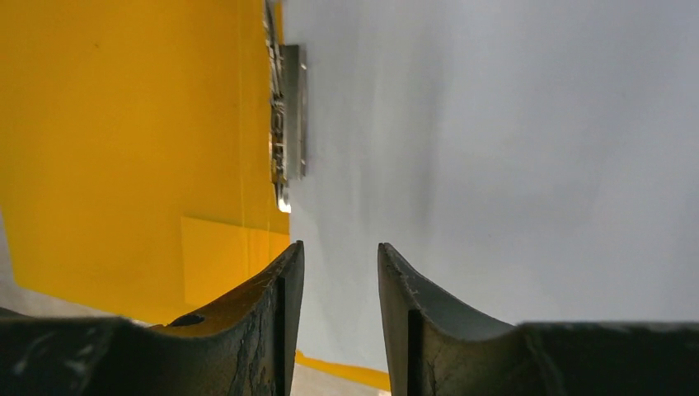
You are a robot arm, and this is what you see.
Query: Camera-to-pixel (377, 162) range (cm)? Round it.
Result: 20 cm
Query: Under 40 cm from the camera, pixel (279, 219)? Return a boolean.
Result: True
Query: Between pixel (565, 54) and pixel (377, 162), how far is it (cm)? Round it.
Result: 10 cm
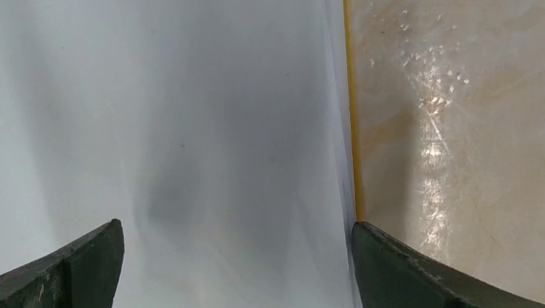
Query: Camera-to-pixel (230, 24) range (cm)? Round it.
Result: 15 cm
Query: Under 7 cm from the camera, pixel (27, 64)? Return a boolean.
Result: False
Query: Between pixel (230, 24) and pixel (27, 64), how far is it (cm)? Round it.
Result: 8 cm
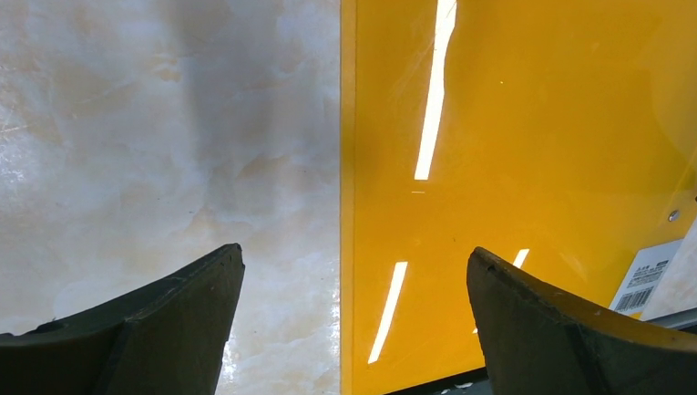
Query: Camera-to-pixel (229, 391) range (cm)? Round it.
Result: 22 cm
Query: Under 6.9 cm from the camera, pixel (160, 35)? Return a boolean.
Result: False
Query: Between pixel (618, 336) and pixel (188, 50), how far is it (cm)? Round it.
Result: 14 cm
